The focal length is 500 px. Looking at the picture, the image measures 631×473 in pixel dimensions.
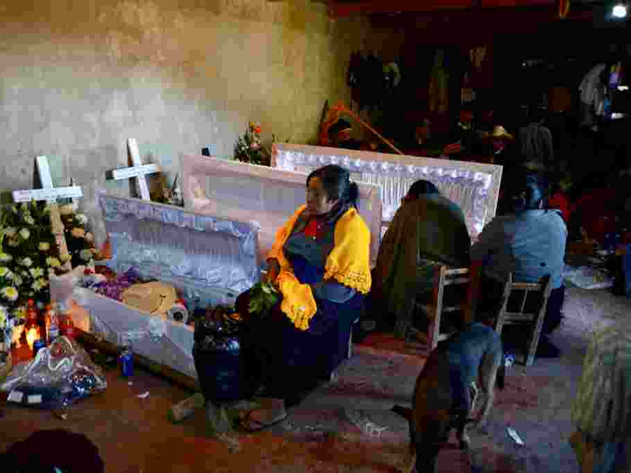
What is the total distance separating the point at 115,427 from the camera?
284 cm

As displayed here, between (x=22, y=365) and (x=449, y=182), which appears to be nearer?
(x=22, y=365)

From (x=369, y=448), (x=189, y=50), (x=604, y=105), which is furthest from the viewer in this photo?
(x=604, y=105)

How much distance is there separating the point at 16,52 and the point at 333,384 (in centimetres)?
362

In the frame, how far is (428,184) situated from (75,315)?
283cm

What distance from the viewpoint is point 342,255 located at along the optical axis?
2886 millimetres

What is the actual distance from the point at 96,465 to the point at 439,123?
9324mm

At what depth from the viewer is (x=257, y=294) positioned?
2.86 m

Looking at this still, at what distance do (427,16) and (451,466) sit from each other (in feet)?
32.9

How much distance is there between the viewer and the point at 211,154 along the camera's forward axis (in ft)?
20.7

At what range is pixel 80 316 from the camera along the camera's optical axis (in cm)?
369

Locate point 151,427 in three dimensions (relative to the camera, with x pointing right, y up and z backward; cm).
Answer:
(-94, -110, -284)

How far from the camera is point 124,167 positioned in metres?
5.19

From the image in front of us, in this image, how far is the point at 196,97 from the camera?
234 inches

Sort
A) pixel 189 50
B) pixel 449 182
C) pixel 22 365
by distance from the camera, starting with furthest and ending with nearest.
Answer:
pixel 189 50
pixel 449 182
pixel 22 365

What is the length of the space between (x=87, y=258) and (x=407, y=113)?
313 inches

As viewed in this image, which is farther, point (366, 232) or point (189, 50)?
point (189, 50)

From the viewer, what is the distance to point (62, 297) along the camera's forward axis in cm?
368

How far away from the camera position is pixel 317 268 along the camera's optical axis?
305 centimetres

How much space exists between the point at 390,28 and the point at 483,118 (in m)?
2.96

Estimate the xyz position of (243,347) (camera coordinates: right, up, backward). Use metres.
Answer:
(-0.41, -0.63, -2.82)

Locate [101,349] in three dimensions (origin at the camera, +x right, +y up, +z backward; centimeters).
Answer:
(-154, -81, -356)

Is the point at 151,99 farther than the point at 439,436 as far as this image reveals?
Yes
